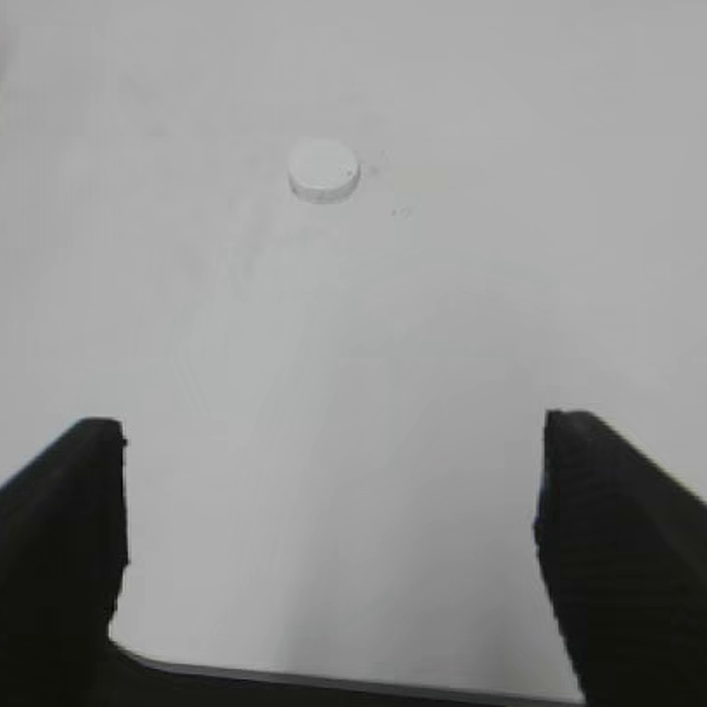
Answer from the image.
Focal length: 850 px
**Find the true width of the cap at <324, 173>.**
My estimate is 3.9 cm.

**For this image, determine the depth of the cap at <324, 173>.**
About 45.5 cm from the camera.

